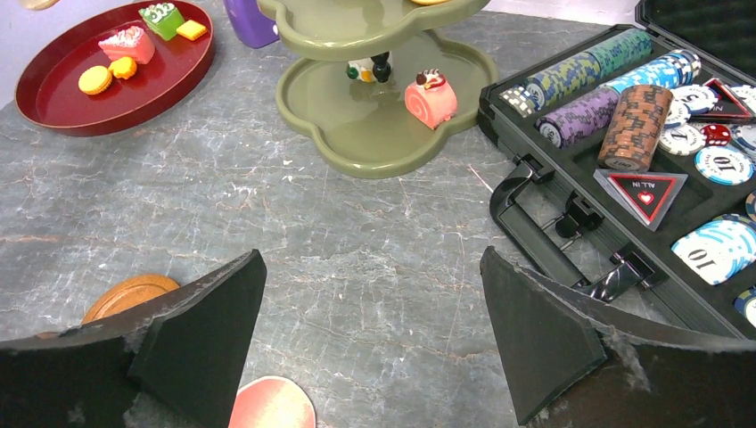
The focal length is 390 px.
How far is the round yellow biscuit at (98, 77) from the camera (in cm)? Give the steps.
Real span ≈ 4.7 cm
Edge pixels: (82, 90), (108, 70)
Apparent span = √((108 − 82)² + (90 − 70)²) = 33 px
Depth = focal length × real span / apparent span = 390 × 4.7 / 33 = 55.5 cm
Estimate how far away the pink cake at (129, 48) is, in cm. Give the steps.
Real span ≈ 7.0 cm
Edge pixels: (110, 59), (149, 38)
Apparent span = √((149 − 110)² + (59 − 38)²) = 44 px
Depth = focal length × real span / apparent span = 390 × 7.0 / 44 = 62.0 cm
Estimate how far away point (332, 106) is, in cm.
48.9
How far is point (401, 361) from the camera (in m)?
0.32
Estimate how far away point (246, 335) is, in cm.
12.9
